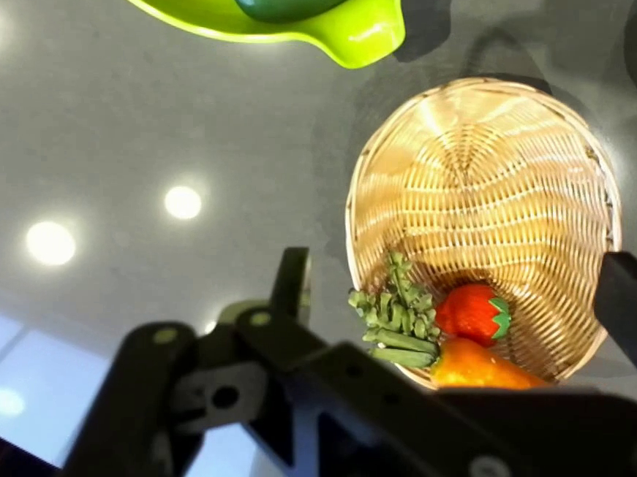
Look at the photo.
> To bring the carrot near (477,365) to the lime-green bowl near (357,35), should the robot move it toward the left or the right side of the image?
left
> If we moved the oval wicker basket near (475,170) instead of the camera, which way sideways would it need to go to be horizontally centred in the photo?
left
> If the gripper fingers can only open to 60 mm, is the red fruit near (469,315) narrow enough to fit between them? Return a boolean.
true
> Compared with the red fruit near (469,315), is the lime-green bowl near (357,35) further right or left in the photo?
left
